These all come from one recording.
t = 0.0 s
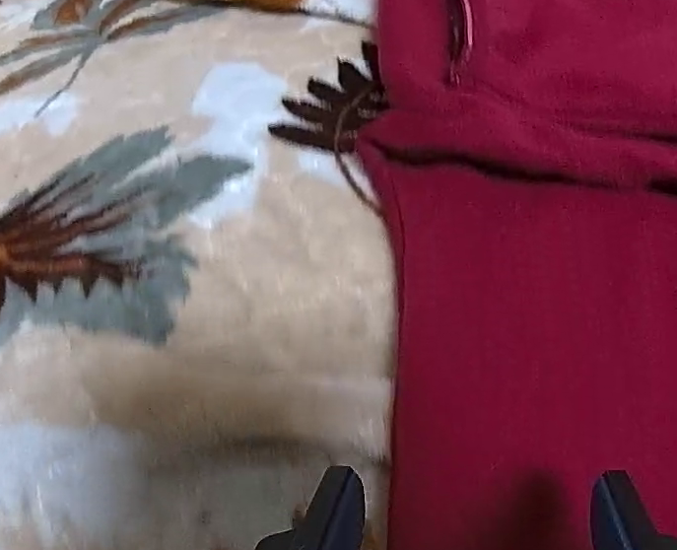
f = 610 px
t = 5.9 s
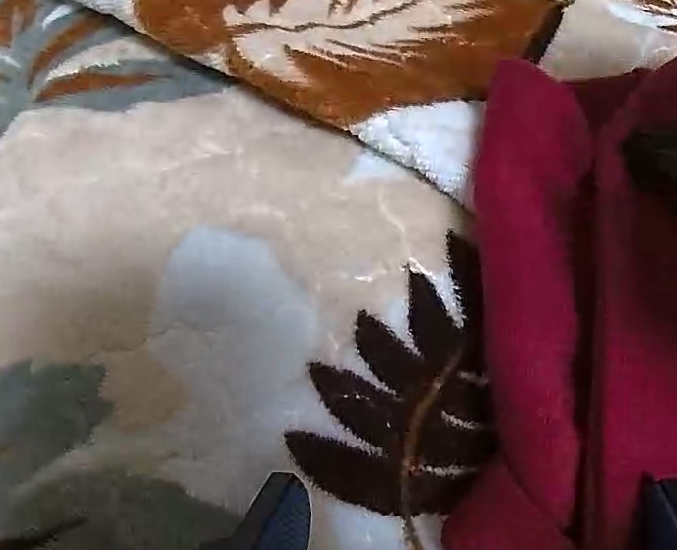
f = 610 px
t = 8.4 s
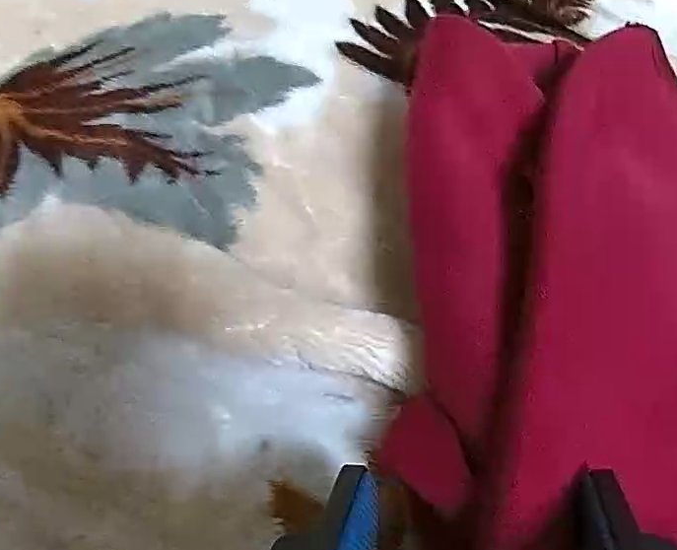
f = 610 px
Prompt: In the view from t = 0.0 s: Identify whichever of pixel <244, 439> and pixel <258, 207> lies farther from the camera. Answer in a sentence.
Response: Pixel <258, 207> lies farther out.

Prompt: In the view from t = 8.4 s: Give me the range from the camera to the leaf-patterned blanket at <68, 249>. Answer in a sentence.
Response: It's 14.8 centimeters away.

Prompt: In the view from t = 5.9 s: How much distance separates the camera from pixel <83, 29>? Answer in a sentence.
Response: It's about 21.5 centimeters away.

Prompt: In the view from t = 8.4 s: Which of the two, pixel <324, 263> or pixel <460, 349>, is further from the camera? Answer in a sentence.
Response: That would be pixel <324, 263>.

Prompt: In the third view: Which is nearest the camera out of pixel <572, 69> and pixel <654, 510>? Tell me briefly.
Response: Pixel <654, 510>.

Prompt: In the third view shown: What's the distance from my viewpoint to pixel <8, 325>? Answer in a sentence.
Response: I'd say 13.9 centimeters.

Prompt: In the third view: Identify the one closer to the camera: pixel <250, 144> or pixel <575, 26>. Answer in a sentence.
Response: It looks like pixel <250, 144> is nearer.

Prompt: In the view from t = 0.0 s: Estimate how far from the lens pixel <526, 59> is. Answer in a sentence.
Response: That's 21.3 centimeters.

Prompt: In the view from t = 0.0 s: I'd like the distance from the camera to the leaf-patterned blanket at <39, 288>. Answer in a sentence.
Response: It's about 20.2 centimeters away.

